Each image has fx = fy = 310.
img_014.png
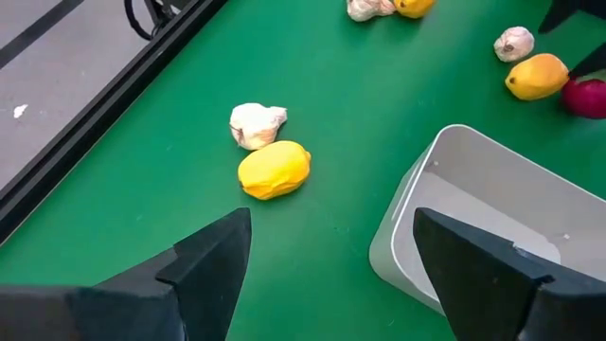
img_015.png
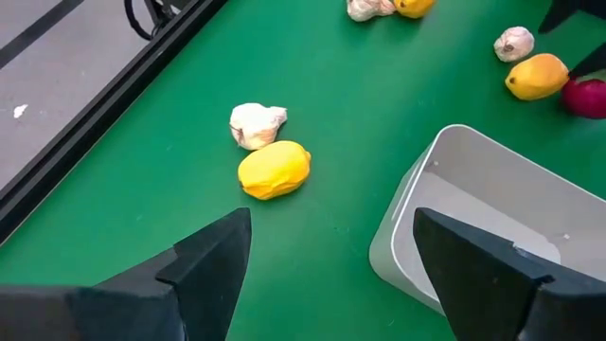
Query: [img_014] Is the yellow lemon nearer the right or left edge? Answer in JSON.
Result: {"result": "right"}
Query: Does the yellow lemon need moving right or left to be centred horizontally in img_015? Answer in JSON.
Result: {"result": "left"}
